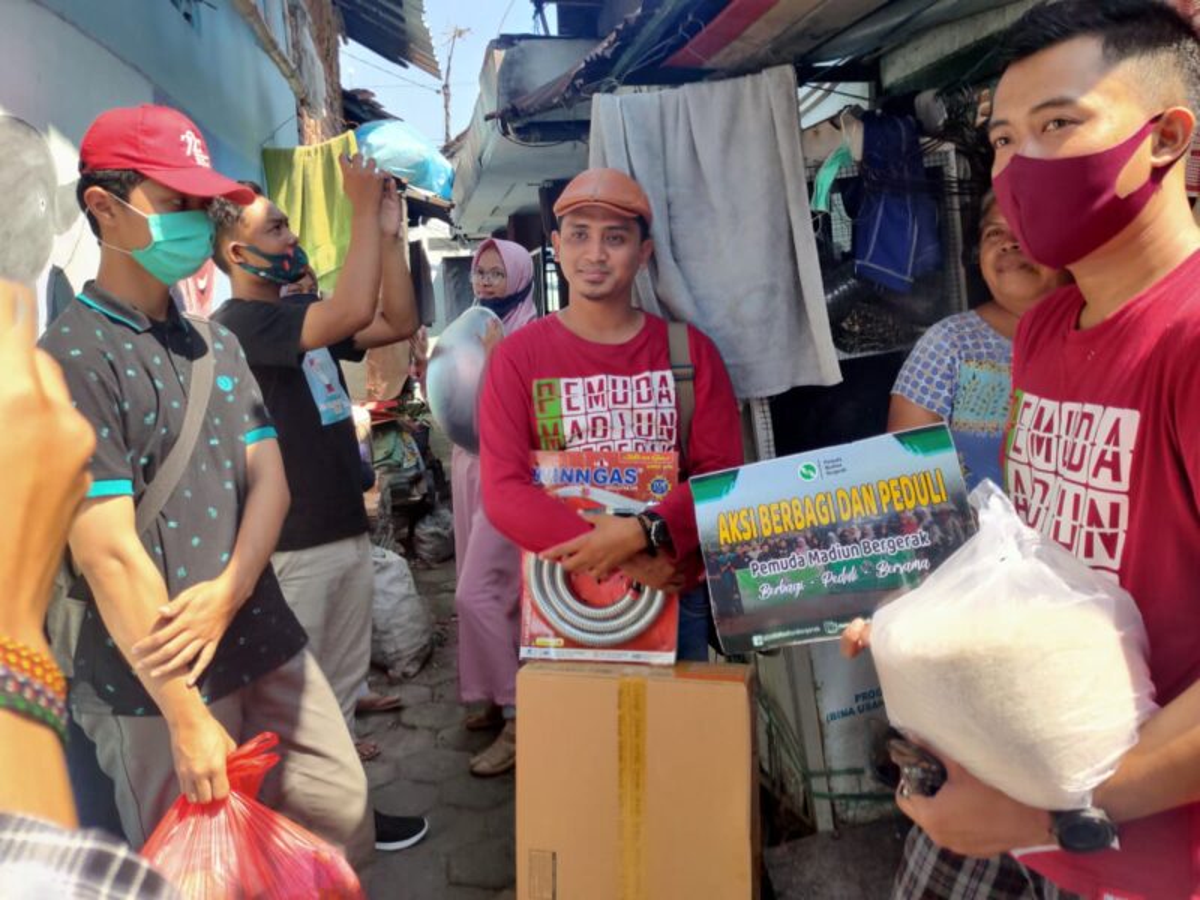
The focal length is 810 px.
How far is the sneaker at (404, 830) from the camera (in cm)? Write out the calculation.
Edge pixels: (374, 828), (429, 828)
Physical span across the view ≈ 20.0 cm
Span in the image = 429 - 374 = 55 px
Distance from the camera = focal length · physical span / span in the image = 810 · 20.0 / 55 = 294.5 cm
